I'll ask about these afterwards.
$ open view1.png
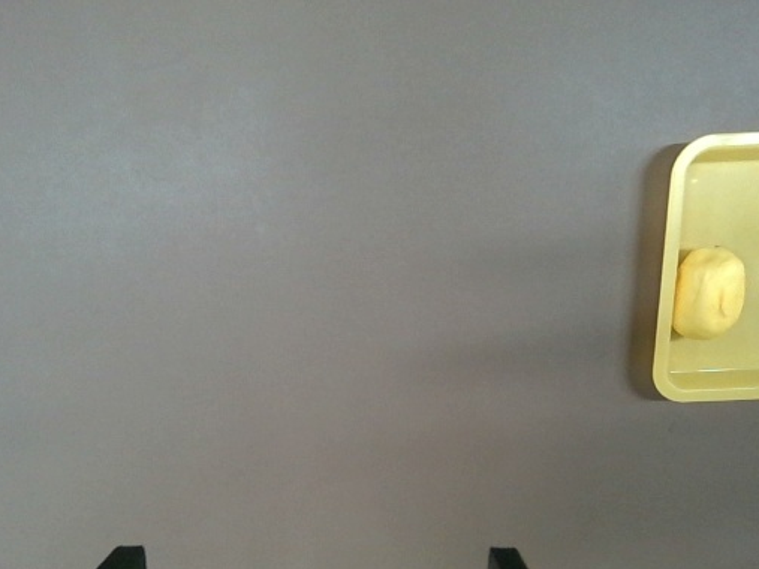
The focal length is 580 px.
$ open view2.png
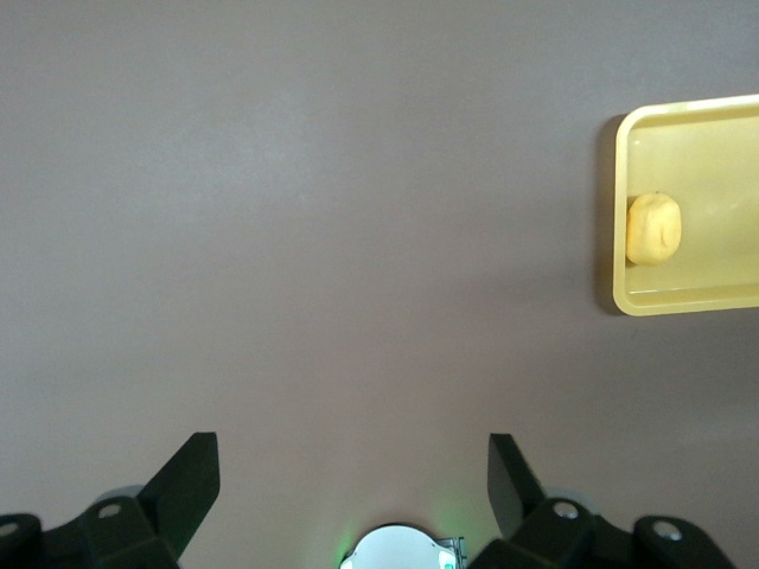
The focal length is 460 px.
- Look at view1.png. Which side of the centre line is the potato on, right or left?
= right
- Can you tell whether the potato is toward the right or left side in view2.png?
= right
